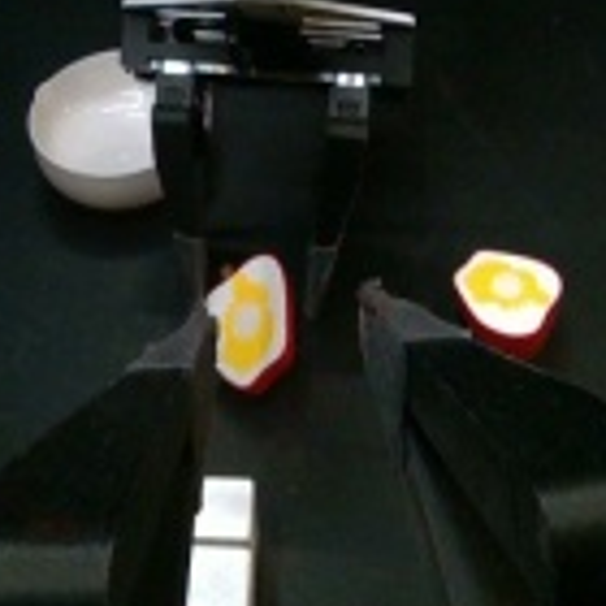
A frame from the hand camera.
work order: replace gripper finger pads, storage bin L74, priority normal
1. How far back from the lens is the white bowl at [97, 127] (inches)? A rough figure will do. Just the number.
20
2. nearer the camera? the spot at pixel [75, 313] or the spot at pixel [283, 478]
spot at pixel [283, 478]
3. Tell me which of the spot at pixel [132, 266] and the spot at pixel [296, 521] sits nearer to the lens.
spot at pixel [296, 521]
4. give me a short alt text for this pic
robot gripper over toy-like pieces on a dark surface
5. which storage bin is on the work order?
L74
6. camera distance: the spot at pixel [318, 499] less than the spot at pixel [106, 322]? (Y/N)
Y.
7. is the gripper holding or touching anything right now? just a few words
not clearly holding anything, maybe touching one piece
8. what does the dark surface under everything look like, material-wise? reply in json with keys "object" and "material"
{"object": "dark surface", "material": "unclear, maybe cloth or a matte mat"}
